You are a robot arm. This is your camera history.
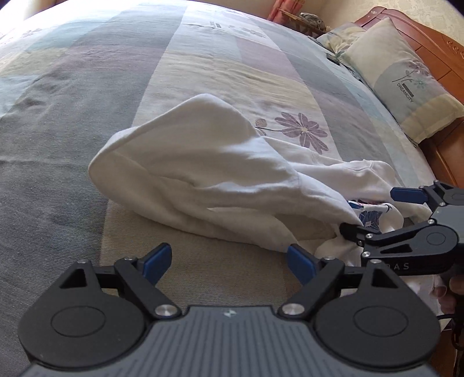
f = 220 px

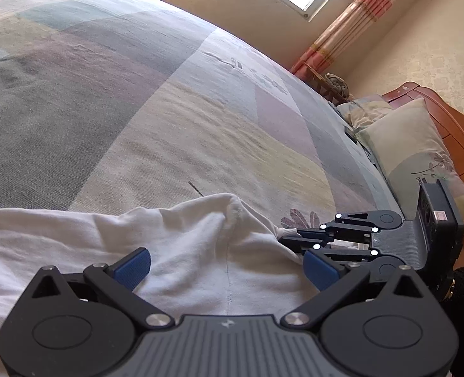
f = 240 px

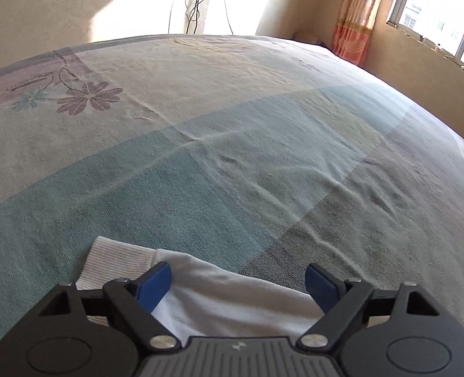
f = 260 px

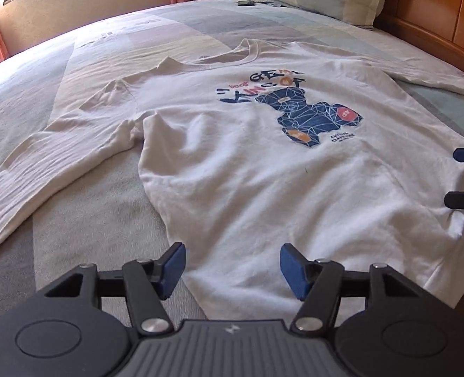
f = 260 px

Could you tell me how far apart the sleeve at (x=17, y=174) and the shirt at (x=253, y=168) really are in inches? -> Around 10.5 inches, point to point.
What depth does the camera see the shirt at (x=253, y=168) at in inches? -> The shirt at (x=253, y=168) sits about 9.0 inches away.
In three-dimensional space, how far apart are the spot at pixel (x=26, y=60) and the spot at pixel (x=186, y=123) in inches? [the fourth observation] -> I get 36.3 inches.
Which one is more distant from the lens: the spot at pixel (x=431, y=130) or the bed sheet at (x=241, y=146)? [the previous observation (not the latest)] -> The spot at pixel (x=431, y=130) is further away.
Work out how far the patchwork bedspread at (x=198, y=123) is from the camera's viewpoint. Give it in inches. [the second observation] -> 12.0 inches or so.
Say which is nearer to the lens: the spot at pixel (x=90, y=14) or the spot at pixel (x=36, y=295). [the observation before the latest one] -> The spot at pixel (x=36, y=295) sits closer.
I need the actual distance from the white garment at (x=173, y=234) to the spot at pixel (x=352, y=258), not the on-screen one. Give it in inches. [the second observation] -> Somewhere around 6.7 inches.
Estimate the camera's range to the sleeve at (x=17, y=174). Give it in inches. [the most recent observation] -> The sleeve at (x=17, y=174) sits about 8.9 inches away.
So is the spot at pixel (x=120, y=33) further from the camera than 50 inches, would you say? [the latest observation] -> Nope.
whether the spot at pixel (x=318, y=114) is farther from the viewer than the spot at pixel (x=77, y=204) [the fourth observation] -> Yep.
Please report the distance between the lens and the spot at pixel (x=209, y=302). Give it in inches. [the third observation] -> Roughly 5.6 inches.
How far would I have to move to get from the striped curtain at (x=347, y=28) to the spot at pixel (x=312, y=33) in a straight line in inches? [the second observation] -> Estimated: 14.2 inches.
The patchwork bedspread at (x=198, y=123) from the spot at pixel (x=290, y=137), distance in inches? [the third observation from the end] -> The distance is about 9.1 inches.
